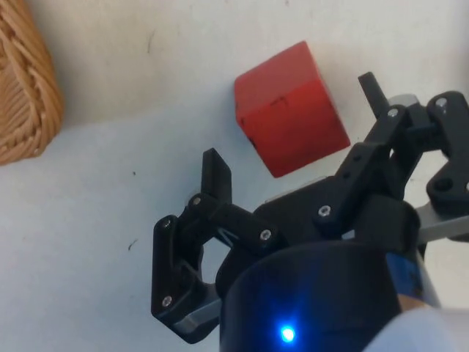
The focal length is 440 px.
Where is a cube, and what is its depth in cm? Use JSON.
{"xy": [285, 103], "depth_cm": 23.1}
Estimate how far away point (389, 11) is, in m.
0.254
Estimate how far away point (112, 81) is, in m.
0.277
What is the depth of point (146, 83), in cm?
27.8
